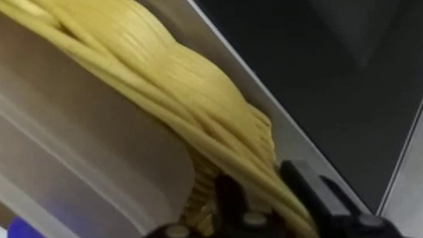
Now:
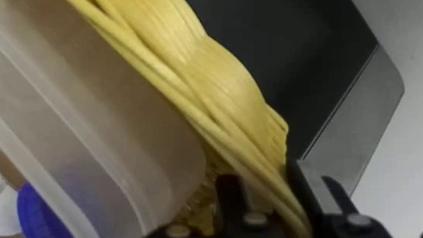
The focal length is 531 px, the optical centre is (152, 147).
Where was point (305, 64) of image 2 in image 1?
out of view
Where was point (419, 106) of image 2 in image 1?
out of view
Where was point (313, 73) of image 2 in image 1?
out of view
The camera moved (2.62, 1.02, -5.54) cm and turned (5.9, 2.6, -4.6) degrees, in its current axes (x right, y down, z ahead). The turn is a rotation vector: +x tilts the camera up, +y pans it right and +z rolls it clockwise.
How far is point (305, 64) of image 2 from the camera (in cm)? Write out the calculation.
In image 1: out of view, so can't triangulate
Depth by eye ≈ 33.6 cm
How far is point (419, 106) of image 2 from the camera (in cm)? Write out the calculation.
In image 1: out of view, so can't triangulate
Depth by eye ≈ 44.5 cm
